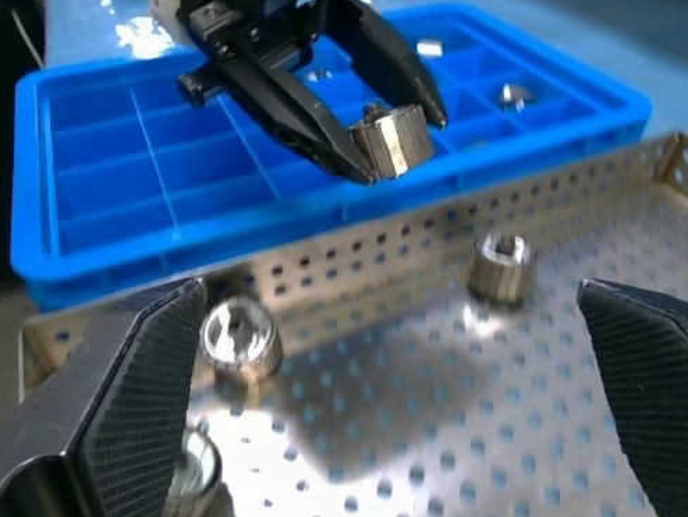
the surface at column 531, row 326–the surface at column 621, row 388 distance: 207 mm
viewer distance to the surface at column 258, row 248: 272 mm
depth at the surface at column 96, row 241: 304 mm
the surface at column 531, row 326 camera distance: 290 mm
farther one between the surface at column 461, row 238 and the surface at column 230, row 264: the surface at column 461, row 238
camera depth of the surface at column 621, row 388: 90 mm
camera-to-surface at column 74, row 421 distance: 60 mm
